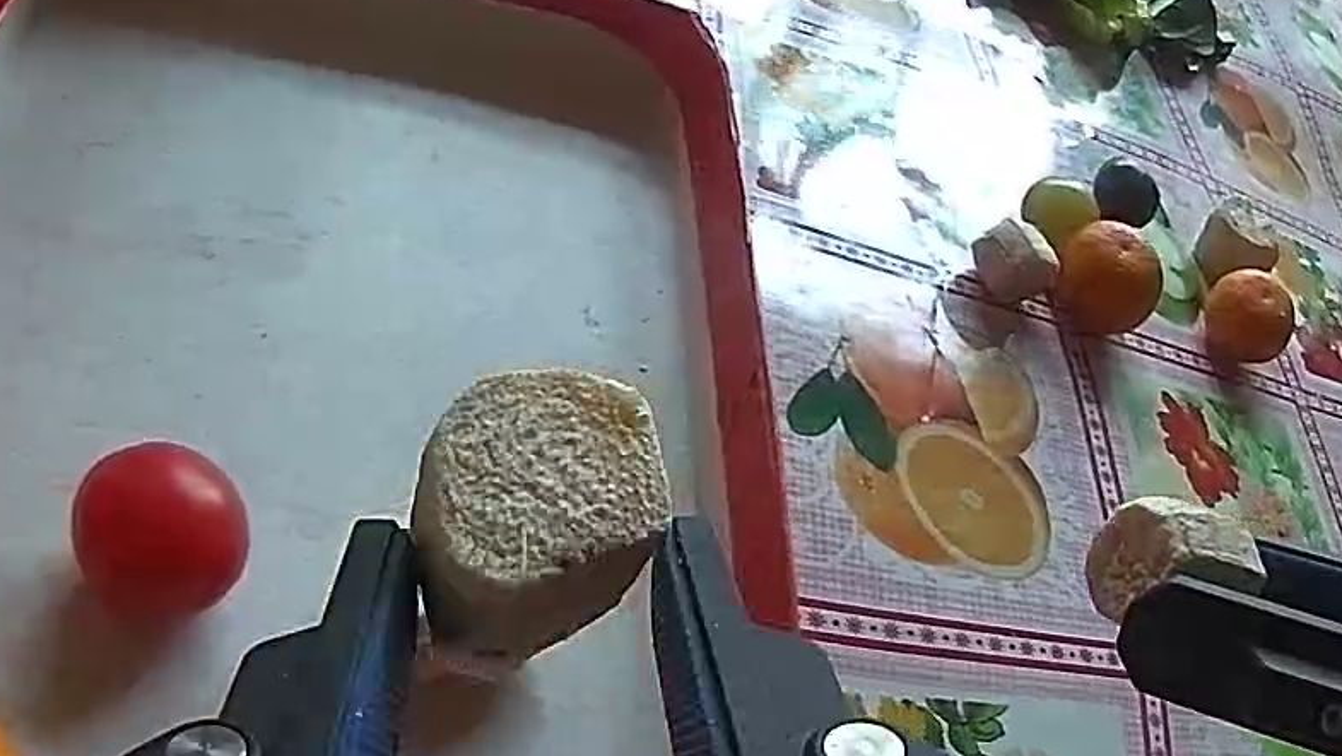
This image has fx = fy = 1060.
Is the red tomato at pixel 158,525 closer to the camera than the beige cut chunk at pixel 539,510? Answer closer if so, farther if not. farther
Would you say the beige cut chunk is wider than 0.07 m? Reply YES or NO. NO
For the beige cut chunk to end up at the red tomato at pixel 158,525, does it shift right or left? left
